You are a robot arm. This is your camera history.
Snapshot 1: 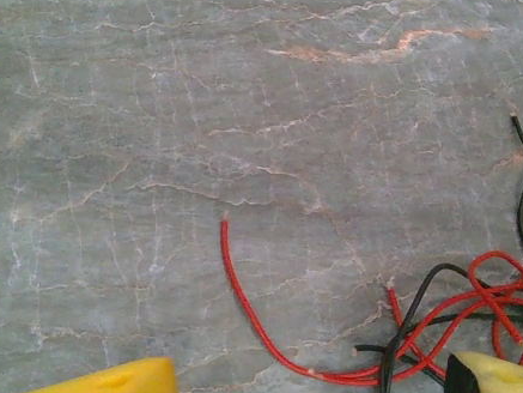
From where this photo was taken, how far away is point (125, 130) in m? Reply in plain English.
Point (125, 130) sits about 0.260 m away.

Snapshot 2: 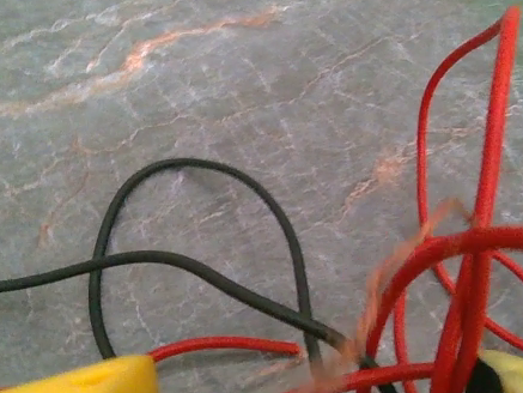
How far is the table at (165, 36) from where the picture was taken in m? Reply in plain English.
Looks like 0.211 m.

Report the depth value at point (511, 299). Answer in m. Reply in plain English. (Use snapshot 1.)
Maybe 0.267 m.

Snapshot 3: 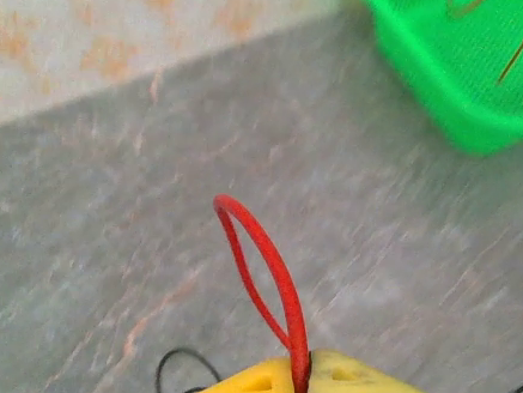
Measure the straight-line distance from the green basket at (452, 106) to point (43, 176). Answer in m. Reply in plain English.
They're about 0.391 m apart.

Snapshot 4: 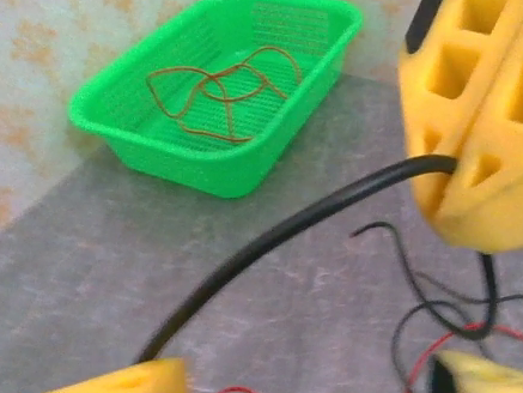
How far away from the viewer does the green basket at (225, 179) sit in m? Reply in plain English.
It's about 0.515 m away.

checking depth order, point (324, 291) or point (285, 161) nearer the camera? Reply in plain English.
Point (324, 291), it seems.

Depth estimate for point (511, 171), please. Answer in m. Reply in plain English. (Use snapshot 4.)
It's roughly 0.076 m from the lens.

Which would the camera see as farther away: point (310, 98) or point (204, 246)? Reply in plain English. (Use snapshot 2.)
Point (310, 98) is the farther one.

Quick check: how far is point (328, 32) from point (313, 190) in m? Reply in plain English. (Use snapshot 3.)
~0.206 m

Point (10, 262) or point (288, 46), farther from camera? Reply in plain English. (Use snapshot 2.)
It would be point (288, 46).

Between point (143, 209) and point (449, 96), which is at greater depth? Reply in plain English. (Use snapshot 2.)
My answer is point (449, 96).

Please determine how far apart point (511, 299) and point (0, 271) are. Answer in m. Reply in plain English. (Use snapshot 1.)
Around 0.274 m, point to point.

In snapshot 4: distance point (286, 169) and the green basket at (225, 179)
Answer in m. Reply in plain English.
It comes to 0.101 m.

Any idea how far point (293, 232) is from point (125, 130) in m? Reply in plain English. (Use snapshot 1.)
About 0.106 m.

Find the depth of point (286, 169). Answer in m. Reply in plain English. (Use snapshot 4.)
Its depth is about 0.586 m.

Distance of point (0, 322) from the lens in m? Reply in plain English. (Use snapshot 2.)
Approximately 0.135 m.

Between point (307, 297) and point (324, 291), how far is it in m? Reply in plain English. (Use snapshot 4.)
roughly 0.019 m

